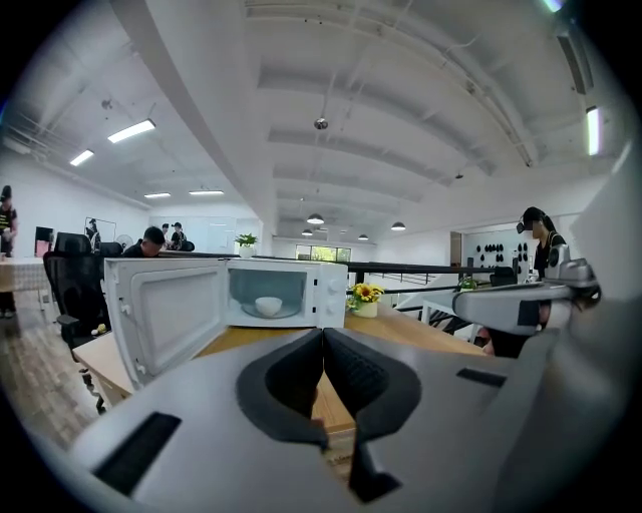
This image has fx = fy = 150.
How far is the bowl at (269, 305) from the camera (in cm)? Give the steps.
Physical span ≈ 9.6 cm
Opposite edges: (255, 307), (281, 307)
Span in pixels = 281 - 255 = 26 px
Distance from the camera = focal length · physical span / span in pixels = 150 · 9.6 / 26 = 55.4 cm
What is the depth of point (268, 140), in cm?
284.9
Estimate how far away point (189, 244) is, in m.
2.074
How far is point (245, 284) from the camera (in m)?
0.702
